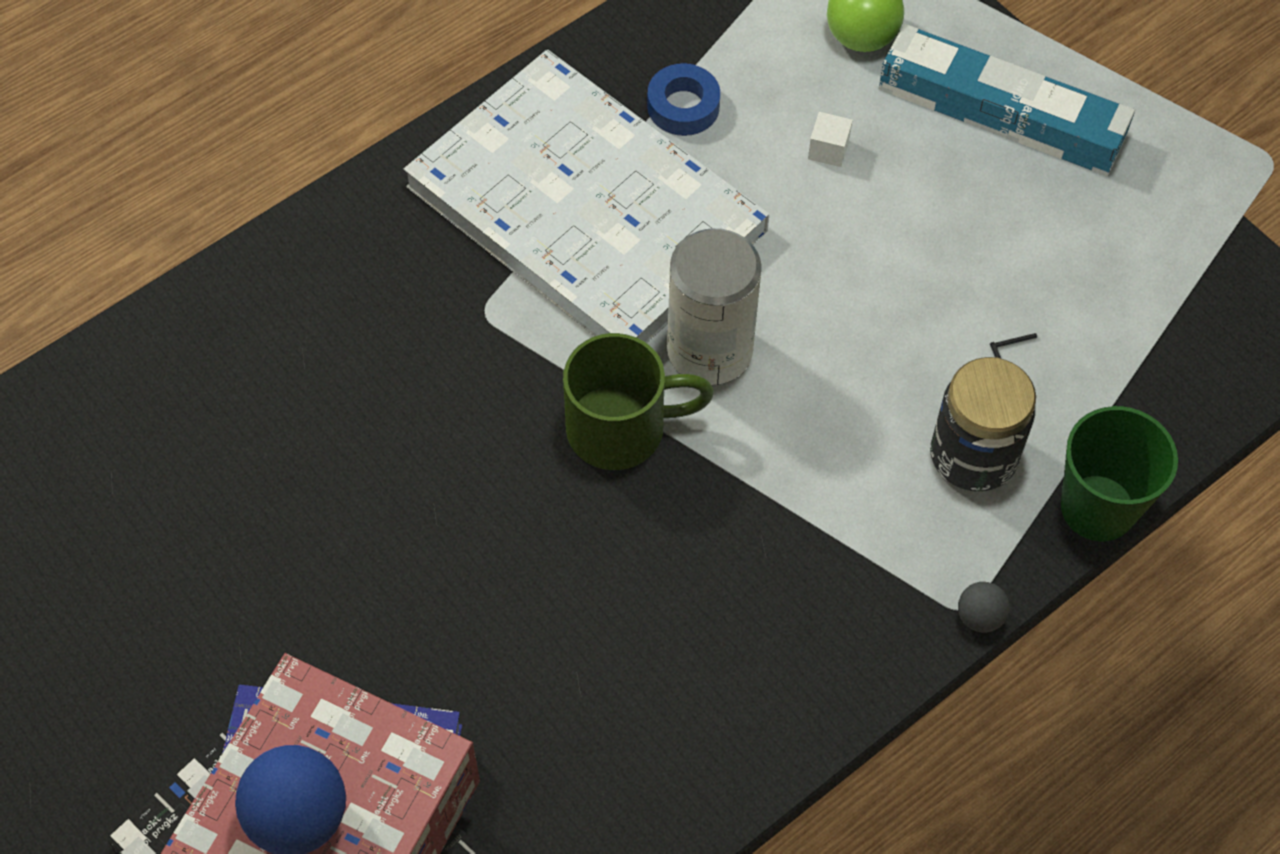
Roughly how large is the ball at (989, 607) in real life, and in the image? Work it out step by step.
True size ≈ 3.5 cm
Edge pixels: (958, 607), (1008, 607)
Size in the image = 1008 - 958 = 50 px
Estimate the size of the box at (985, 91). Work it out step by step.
True size ≈ 20.2 cm
Edge pixels: (887, 55), (1122, 143)
Size in the image = √((1122 - 887)² + (143 - 55)²) = 251 px
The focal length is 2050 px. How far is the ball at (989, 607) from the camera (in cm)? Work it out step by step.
Depth = focal length × true size / size in the image = 2050 × 3.5 / 50 = 143.5 cm
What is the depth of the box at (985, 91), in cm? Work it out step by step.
Depth = focal length × true size / size in the image = 2050 × 20.2 / 251 = 165.0 cm
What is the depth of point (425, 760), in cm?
129.2
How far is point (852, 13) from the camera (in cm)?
167.4
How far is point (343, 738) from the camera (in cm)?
129.9
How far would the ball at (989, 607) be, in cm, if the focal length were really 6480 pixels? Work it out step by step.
Depth = focal length × true size / size in the image = 6480 × 3.5 / 50 = 453.6 cm
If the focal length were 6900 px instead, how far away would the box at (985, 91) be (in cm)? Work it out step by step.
Depth = focal length × true size / size in the image = 6900 × 20.2 / 251 = 555.3 cm
